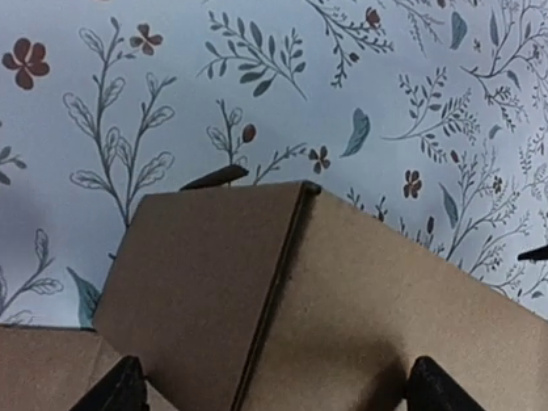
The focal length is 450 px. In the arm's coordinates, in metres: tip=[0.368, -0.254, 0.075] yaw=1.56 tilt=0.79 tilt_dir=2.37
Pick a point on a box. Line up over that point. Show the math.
Box: pixel (277, 314)
Where the gripper would land: (277, 384)
Offset right in the image ≈ -0.009 m
Offset up in the image ≈ 0.022 m
Image right, in the arm's axes = (cos(yaw), sin(yaw)) = (cos(1.56), sin(1.56)) = (0.011, 1.000)
Image up, in the arm's axes = (-sin(yaw), cos(yaw)) = (-1.000, 0.011)
Move = offset right × image right + offset up × image up = -0.009 × (0.011, 1.000) + 0.022 × (-1.000, 0.011) = (-0.022, -0.009) m
New position = tip + move = (0.368, -0.254) + (-0.022, -0.009) = (0.346, -0.263) m
Distance to move = √((-0.022)² + (-0.009)²) = 0.024 m
Lined up before moving (within 0.02 m)? 0.024 ≥ 0.02, so no
